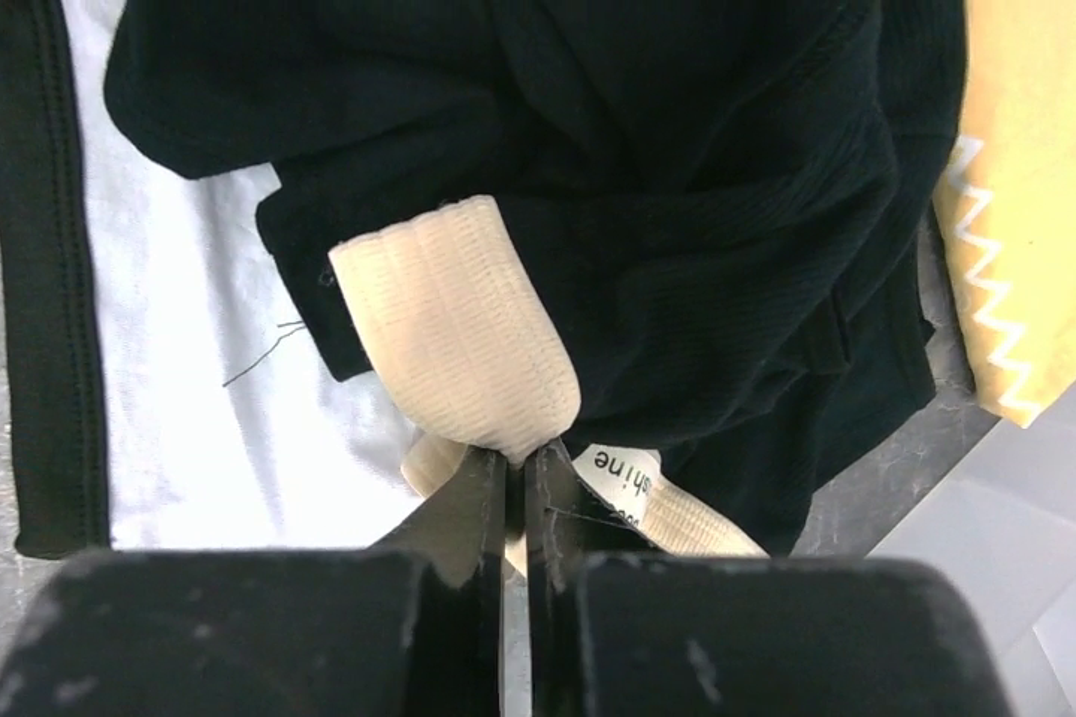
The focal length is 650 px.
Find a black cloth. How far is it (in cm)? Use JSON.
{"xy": [703, 141], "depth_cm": 12.7}
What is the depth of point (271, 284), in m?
0.156
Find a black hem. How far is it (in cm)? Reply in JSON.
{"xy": [15, 30], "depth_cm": 13.1}
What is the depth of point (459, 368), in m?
0.123
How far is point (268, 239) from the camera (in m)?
0.145
